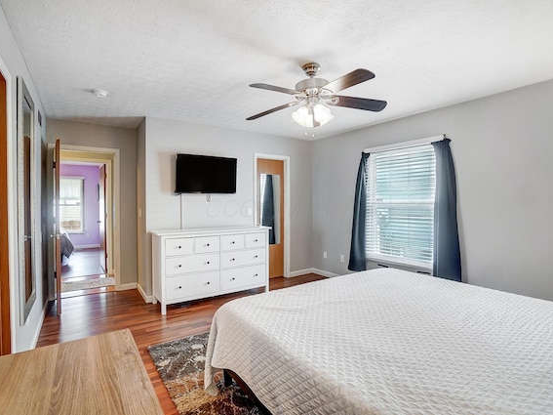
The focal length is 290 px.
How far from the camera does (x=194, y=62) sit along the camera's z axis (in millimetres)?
2230

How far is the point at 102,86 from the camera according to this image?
2662 millimetres

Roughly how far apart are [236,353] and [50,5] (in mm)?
2217

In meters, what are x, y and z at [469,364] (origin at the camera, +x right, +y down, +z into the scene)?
(0.81, 0.66, 1.24)

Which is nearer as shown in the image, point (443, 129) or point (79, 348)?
point (79, 348)

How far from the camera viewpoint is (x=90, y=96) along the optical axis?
2896mm

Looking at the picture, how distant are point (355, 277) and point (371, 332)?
1.08 metres

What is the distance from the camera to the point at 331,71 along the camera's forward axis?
7.98 feet

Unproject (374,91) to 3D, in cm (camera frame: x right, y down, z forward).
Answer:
(95, -113, 287)

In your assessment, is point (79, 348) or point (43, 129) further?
point (43, 129)

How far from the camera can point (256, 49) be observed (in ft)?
6.73

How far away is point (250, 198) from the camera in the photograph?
4477mm

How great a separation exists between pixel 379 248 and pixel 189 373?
295cm

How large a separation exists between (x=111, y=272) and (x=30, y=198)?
3107 mm

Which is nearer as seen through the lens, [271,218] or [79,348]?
[79,348]

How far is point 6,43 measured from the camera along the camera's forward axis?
1658mm

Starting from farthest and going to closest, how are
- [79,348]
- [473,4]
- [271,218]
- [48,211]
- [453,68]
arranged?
[271,218], [48,211], [453,68], [473,4], [79,348]

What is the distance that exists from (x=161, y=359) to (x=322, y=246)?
127 inches

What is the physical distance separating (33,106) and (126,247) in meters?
2.22

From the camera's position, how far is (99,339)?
40.7 inches

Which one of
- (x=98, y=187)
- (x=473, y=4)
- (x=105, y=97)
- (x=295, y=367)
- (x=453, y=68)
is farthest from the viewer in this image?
(x=98, y=187)

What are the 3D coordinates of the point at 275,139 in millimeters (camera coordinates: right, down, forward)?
(-22, -1117, 4756)

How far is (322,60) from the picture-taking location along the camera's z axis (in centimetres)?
222
